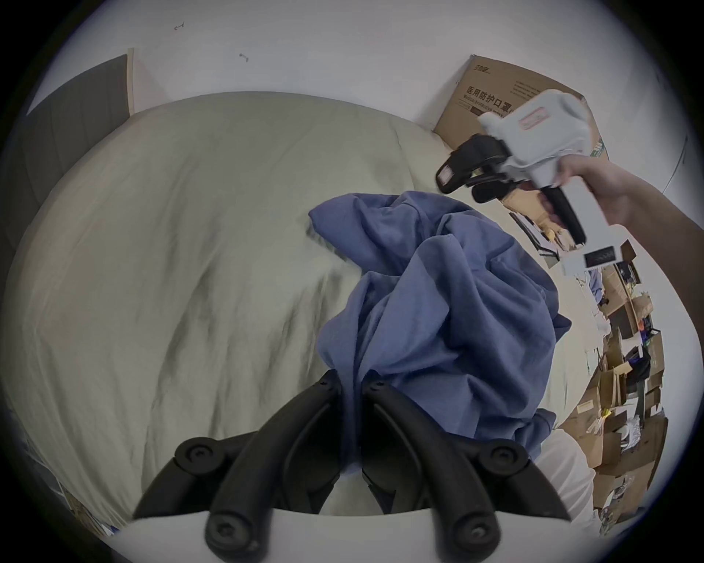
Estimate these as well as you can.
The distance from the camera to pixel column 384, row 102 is 27.4 in.
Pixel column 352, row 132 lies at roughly 16.4 in from the camera.
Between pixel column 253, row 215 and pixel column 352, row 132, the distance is 14.8 in.
